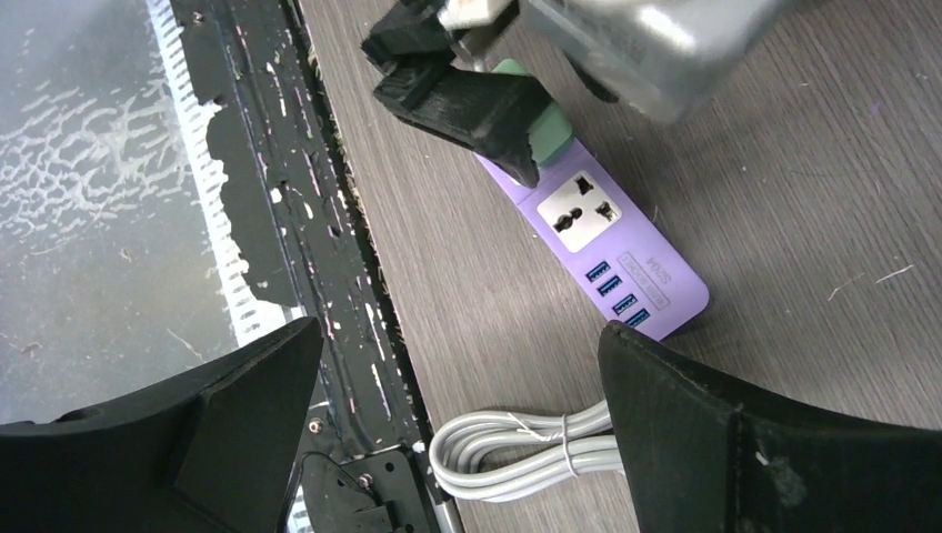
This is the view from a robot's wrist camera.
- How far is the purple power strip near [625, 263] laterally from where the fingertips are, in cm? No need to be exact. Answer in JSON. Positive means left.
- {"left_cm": -9}
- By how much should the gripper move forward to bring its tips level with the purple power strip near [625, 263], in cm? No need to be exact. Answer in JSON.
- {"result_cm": 8}
